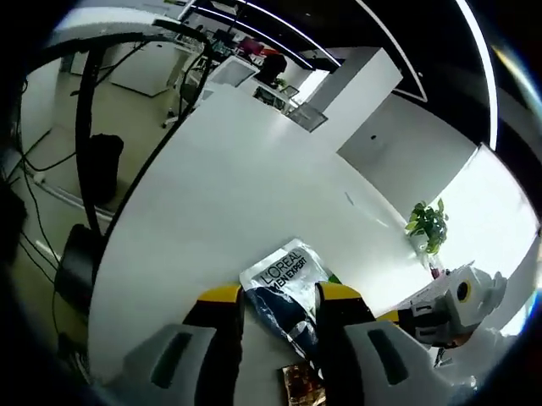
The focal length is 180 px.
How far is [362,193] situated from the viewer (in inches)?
27.60

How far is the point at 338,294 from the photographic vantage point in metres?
0.084

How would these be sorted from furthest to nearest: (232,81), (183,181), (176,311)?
1. (232,81)
2. (183,181)
3. (176,311)

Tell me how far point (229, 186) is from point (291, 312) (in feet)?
0.496

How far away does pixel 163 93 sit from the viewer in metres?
1.793

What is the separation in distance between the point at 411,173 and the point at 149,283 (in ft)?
10.314

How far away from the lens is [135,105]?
4.213ft

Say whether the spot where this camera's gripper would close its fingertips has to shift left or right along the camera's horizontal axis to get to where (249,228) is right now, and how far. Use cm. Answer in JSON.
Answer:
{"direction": "left", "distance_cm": 2.3}

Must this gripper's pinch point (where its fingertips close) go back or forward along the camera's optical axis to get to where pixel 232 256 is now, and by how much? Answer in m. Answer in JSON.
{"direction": "forward", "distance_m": 0.021}

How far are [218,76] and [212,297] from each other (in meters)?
1.550

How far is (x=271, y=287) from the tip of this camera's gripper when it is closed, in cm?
2.6

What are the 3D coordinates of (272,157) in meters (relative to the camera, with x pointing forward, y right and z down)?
(0.346, -0.004, -0.090)

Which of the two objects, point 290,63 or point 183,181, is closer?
point 183,181

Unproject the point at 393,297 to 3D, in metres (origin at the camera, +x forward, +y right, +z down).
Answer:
(0.267, 0.244, 0.192)

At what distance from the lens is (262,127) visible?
458 mm

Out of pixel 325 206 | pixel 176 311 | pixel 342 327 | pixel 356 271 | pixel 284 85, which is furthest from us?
pixel 284 85

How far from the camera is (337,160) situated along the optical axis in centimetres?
85.7

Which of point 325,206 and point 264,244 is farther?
point 325,206

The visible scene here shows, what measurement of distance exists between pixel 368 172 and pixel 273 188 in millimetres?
3160

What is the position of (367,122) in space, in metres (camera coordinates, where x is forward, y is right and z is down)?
(3.094, 1.943, -1.693)

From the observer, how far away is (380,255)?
36.1 cm

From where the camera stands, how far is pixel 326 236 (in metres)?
0.263

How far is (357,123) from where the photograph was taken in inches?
101.62

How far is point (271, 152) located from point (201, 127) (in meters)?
0.155

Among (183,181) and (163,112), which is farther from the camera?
(163,112)

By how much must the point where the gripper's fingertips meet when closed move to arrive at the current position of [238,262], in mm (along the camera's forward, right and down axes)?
(20, -28, 0)

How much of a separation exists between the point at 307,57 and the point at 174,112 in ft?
17.307
